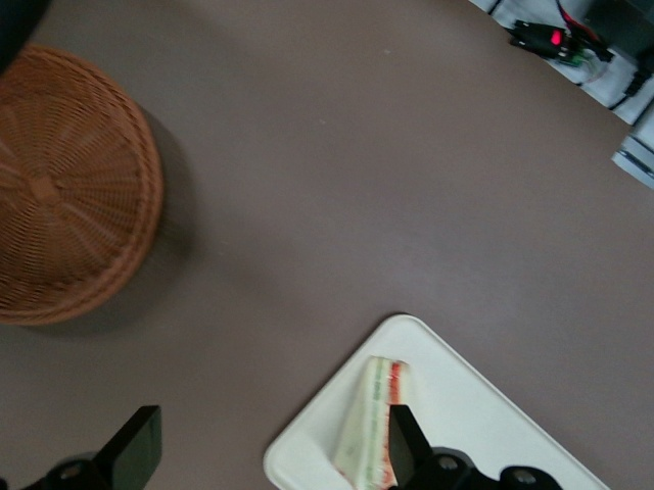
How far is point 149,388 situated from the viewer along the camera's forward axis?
1.546ft

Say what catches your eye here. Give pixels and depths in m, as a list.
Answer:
- basket [61,184]: 0.442 m
- sandwich [369,429]: 0.427 m

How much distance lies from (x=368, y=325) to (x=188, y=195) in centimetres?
26.2

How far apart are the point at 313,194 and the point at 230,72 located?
6.77 inches

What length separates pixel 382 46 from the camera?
465mm

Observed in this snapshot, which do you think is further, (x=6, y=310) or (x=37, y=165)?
(x=37, y=165)

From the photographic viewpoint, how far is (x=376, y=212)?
1.543 ft

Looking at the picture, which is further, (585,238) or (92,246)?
(585,238)

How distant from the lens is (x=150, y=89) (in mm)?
460

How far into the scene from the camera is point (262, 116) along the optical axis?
0.464 meters

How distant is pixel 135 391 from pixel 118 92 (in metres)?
0.339

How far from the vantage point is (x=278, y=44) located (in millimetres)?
463

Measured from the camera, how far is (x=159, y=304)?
46.8cm

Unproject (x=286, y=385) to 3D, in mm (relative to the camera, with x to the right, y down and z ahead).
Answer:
(-52, 163, 475)

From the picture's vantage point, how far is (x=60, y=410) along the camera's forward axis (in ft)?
1.542

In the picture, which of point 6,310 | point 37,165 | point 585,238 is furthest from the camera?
point 585,238

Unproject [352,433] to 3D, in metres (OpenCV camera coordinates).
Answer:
(0.026, 0.216, 0.464)

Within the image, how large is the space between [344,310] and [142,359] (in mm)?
248
